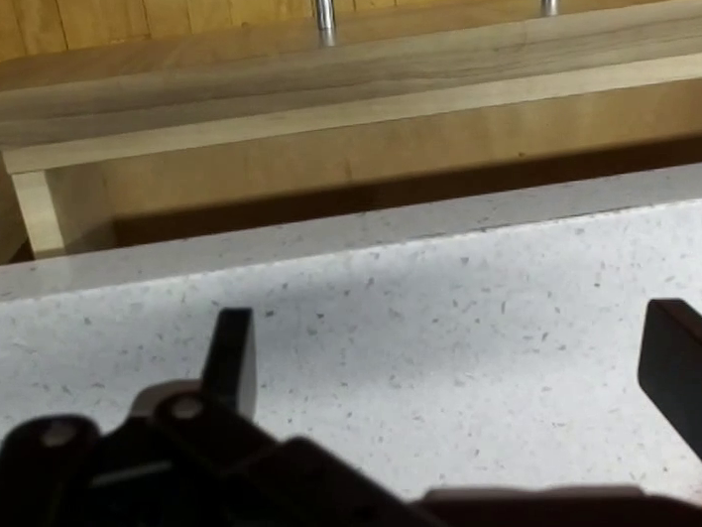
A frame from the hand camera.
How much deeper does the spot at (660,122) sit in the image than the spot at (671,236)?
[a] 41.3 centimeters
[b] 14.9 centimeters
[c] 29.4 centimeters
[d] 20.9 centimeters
[b] 14.9 centimeters
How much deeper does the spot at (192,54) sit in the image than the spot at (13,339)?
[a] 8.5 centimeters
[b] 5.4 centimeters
[b] 5.4 centimeters
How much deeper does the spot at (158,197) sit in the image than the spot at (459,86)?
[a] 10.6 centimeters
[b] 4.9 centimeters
[a] 10.6 centimeters
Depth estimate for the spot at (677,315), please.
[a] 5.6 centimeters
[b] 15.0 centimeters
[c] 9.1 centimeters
[b] 15.0 centimeters
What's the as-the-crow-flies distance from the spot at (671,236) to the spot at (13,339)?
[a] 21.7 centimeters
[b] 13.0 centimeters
[a] 21.7 centimeters
